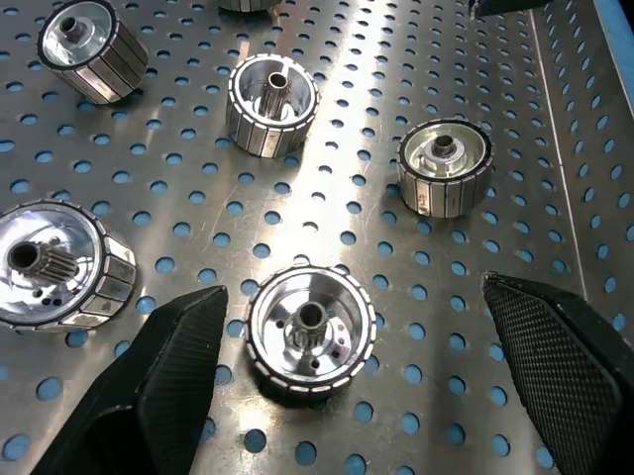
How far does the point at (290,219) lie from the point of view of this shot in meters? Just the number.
0.161
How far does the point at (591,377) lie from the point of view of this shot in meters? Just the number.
0.063
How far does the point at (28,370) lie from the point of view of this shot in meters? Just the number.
0.118
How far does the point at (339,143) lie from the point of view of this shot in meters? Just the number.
0.186
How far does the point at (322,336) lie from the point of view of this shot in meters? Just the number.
0.119
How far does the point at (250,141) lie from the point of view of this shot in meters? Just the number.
0.169
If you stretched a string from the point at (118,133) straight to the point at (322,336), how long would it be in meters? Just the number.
0.126
